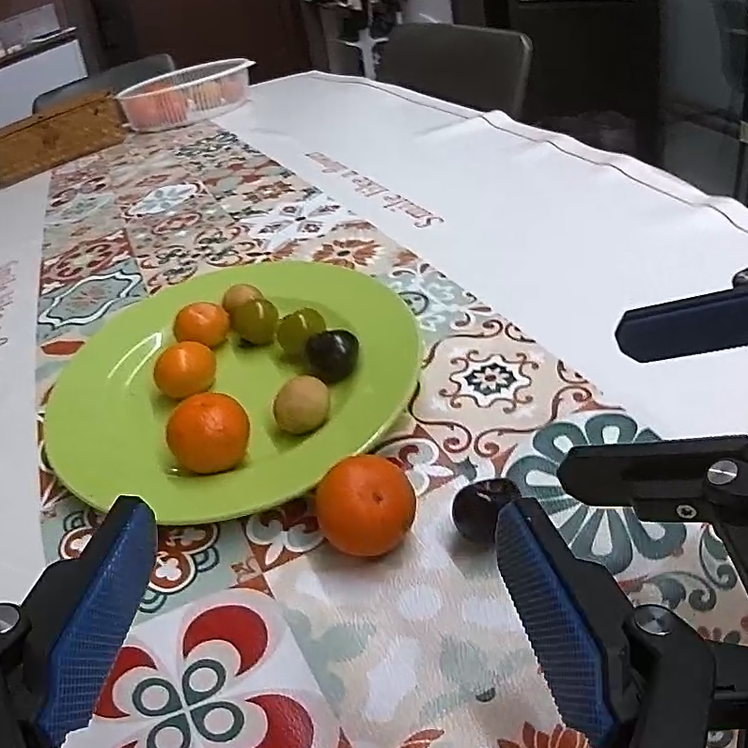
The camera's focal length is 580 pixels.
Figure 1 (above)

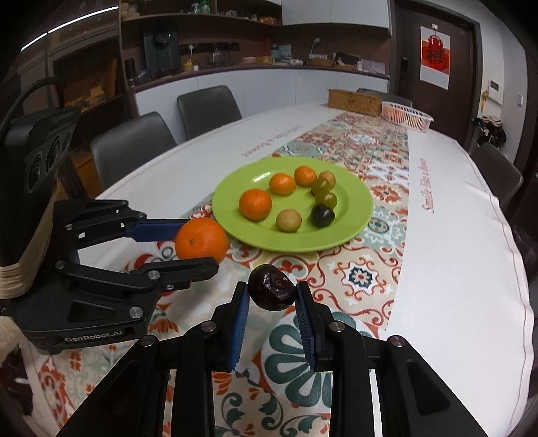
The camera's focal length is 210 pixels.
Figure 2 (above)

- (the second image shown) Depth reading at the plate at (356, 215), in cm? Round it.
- About 24 cm.
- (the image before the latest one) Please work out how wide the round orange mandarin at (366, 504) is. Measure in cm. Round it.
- About 4 cm.
